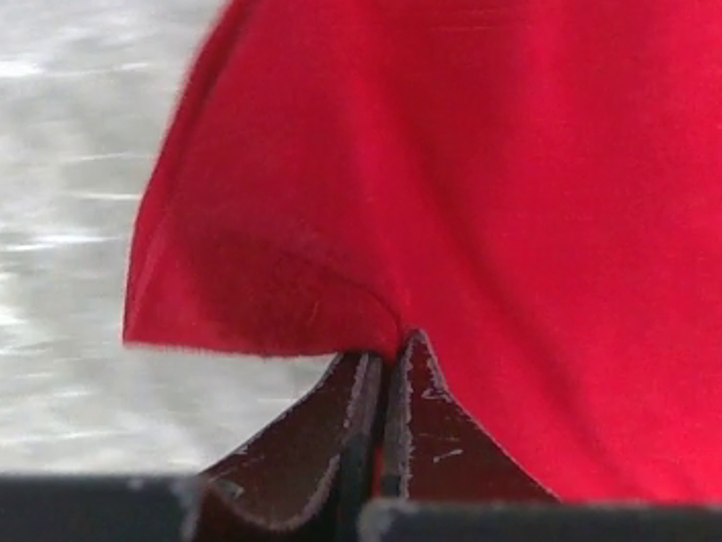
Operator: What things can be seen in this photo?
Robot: A piece of red fabric, a shiny grey surface and the dark, worn tips of a gripper are in view.
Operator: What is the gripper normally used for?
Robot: Grasping and holding things.
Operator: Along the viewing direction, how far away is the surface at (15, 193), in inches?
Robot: Close to 7.4 inches.
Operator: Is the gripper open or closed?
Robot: The gripper is closed, or almost closed, with its tips close together at the fabric.
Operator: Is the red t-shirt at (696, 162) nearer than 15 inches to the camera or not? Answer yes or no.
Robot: Yes
